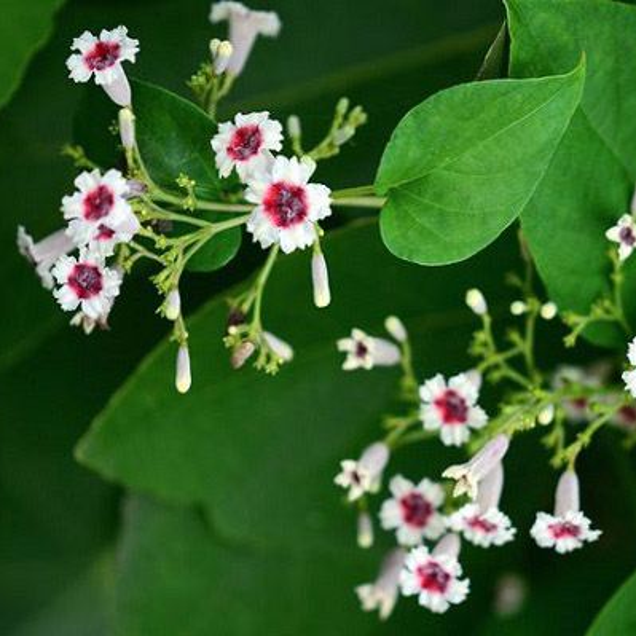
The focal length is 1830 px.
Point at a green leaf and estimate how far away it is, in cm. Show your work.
Location: (284, 402)
Edge pixels: (134, 488), (510, 243)
Span in pixels = sqrt((510 - 134)**2 + (488 - 243)**2) = 449 px
True span ~ 6.3 cm
Distance = focal length * true span / span in pixels = 1830 * 6.3 / 449 = 25.7 cm
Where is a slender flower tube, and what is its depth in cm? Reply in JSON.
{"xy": [477, 467], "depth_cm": 20.8}
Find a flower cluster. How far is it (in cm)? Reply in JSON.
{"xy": [494, 434], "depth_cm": 21.5}
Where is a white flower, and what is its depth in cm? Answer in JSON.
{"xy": [286, 206], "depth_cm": 19.2}
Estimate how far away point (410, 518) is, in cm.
22.3
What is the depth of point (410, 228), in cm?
20.1
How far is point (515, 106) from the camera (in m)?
0.19
